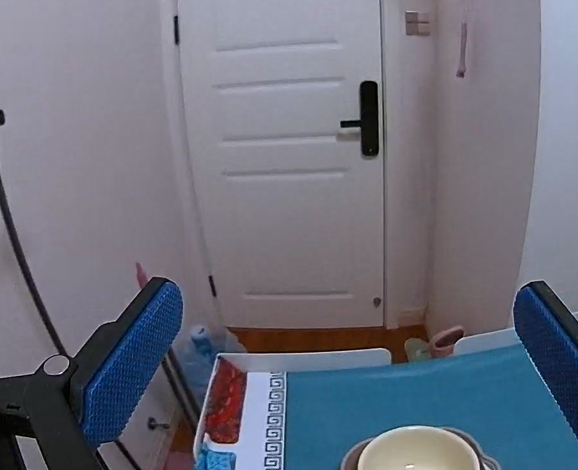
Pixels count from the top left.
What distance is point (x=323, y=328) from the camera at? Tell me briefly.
The camera is 1.71 metres from point (x=323, y=328).

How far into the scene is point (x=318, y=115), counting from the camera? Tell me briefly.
I'd estimate 1.28 metres.

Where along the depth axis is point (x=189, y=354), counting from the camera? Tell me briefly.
The camera is 1.14 metres from point (x=189, y=354).

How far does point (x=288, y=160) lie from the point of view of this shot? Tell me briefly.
I'd estimate 1.37 metres.

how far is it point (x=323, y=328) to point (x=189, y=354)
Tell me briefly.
Looks like 0.73 metres.

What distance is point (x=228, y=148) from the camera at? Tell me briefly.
Its depth is about 1.38 metres.

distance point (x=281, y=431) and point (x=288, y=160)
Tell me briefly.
Estimated: 1.03 metres.

